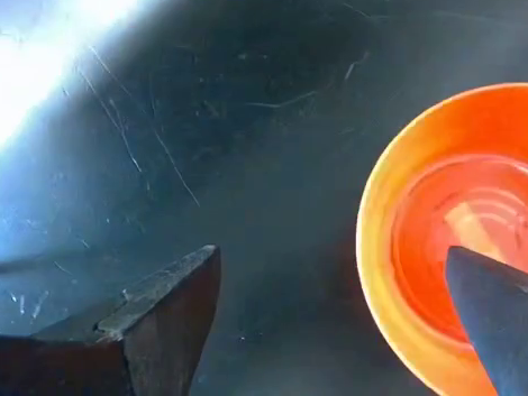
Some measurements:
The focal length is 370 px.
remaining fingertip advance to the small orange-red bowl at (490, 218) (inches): 2
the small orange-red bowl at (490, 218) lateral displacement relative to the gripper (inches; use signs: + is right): +3
